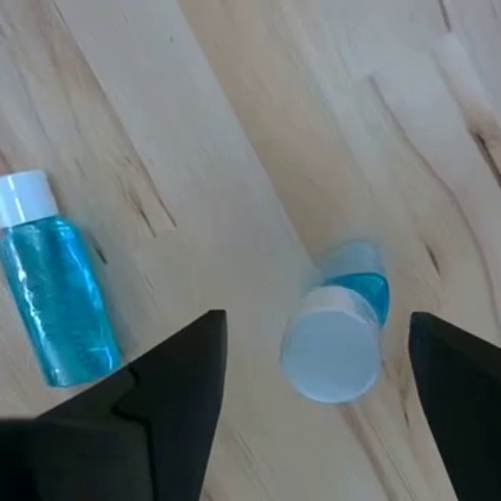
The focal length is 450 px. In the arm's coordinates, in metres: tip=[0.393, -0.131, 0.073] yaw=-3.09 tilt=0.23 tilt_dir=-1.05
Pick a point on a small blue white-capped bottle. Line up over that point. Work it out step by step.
Small blue white-capped bottle: pixel (334, 338)
Where the gripper would land: (319, 329)
Offset right in the picture ≈ 0.004 m
Offset up in the picture ≈ 0.001 m
Picture right, in the arm's axes = (cos(yaw), sin(yaw)) = (cos(-3.09), sin(-3.09)) = (-0.999, -0.052)
Picture up, in the arm's axes = (-sin(yaw), cos(yaw)) = (0.052, -0.999)
Move = offset right × picture right + offset up × picture up = 0.004 × (-0.999, -0.052) + 0.001 × (0.052, -0.999) = (-0.004, -0.001) m
New position = tip + move = (0.393, -0.131) + (-0.004, -0.001) = (0.389, -0.132) m
Length of the move = √((-0.004)² + (-0.001)²) = 0.004 m
Lined up to begin with (within 0.02 m)? 0.004 < 0.02, so yes
